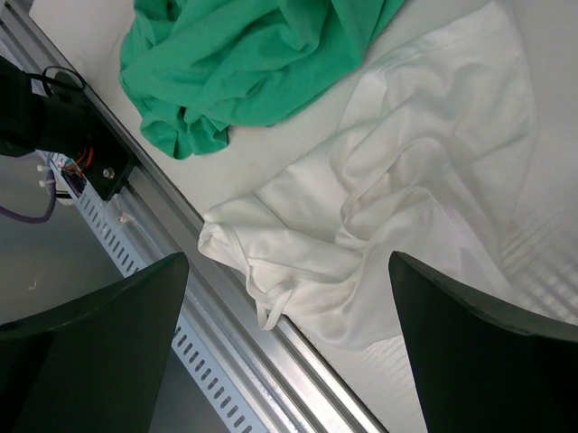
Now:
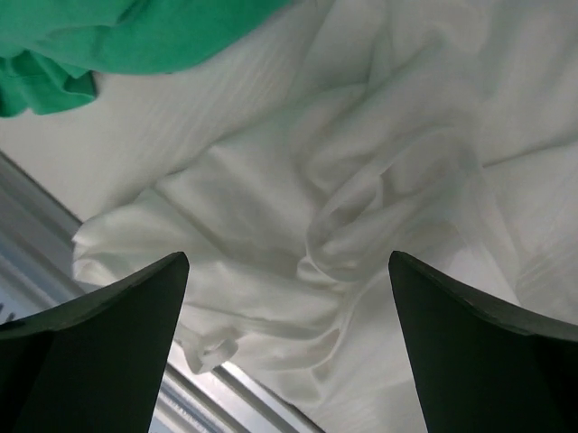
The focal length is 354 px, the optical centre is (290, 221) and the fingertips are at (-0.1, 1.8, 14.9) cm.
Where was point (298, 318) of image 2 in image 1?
[332, 269]
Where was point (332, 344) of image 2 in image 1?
[353, 286]
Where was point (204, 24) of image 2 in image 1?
[288, 95]
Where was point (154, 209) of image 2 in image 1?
[251, 203]
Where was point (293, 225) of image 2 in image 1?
[333, 209]
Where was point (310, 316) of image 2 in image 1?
[339, 267]
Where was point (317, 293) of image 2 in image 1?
[346, 252]
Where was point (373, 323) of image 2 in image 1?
[378, 263]
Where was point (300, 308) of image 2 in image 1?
[334, 261]
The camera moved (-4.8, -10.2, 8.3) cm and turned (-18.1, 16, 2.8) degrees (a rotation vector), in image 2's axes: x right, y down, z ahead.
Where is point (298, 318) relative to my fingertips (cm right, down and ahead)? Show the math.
Match in image 1: (332, 269)
Lens distortion: small
With the camera's turn undone = (332, 269) rotated by (18.1, -16, -2.8) degrees = (231, 156)
Disparity in y = 156 - 318 = -162 px
Pixels from centre = 156 - 221 = -65 px
Depth = (focal length * move down - pixels from centre * move ahead) / disparity = (354 * (-10.2) - (-65) * 8.3) / (-162) = (-3610.8 - (-539.5)) / (-162) = -3071.3 / (-162) = 19.0 cm
Right of the camera = (x - centre x) * depth / focal length = (298 - 290) * 19.0 / 354 = 0.4 cm
Down from the camera = (y - centre y) * depth / focal length = (318 - 221) * 19.0 / 354 = 5.2 cm
From the fingertips = (right, down, depth) - fingertips = (0.4, 5.2, 19.0) - (-0.1, 1.8, 14.9) = (0.5, 3.4, 4.1) cm
Between the fingers? no
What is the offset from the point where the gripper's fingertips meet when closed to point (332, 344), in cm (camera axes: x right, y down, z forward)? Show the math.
Match in image 1: (353, 286)
Lens distortion: small
With the camera's turn undone = (353, 286) rotated by (18.1, -16, -2.8) degrees = (253, 172)
Disparity in y = 172 - 344 = -172 px
Pixels from centre = 172 - 221 = -49 px
Depth = (focal length * move down - pixels from centre * move ahead) / disparity = (354 * (-10.2) - (-49) * 8.3) / (-172) = (-3610.8 - (-406.7)) / (-172) = -3204.1 / (-172) = 18.6 cm
Right of the camera = (x - centre x) * depth / focal length = (332 - 290) * 18.6 / 354 = 2.2 cm
Down from the camera = (y - centre y) * depth / focal length = (344 - 221) * 18.6 / 354 = 6.5 cm
From the fingertips = (right, down, depth) - fingertips = (2.2, 6.5, 18.6) - (-0.1, 1.8, 14.9) = (2.3, 4.7, 3.7) cm
Between the fingers? no
